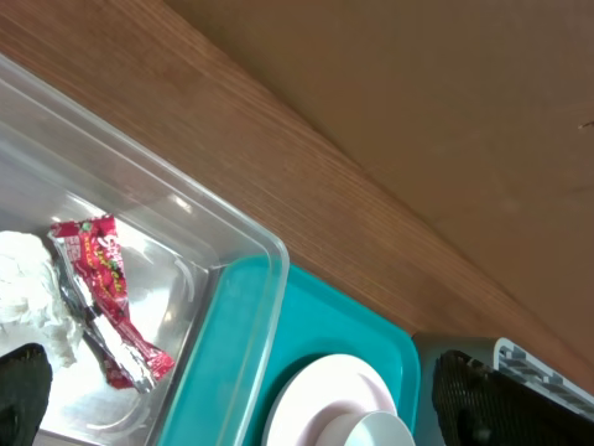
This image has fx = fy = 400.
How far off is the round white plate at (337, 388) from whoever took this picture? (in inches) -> It's roughly 16.6 inches from the lens.
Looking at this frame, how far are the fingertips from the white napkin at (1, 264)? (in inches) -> roughly 9.4 inches
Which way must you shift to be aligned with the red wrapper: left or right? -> Going by the photo, left.
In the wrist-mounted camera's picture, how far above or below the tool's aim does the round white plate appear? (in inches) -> Offset is 10.6 inches down.
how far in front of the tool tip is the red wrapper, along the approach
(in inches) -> Approx. 7.5 inches.
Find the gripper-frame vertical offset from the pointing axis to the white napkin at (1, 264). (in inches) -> It's 2.8 inches down.
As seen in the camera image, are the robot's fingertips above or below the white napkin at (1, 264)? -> In the camera image, the robot's fingertips are below the white napkin at (1, 264).
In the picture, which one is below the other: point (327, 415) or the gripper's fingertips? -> In the picture, point (327, 415) is below the gripper's fingertips.
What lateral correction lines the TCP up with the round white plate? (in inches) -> My estimate is 3.9 inches to the right.
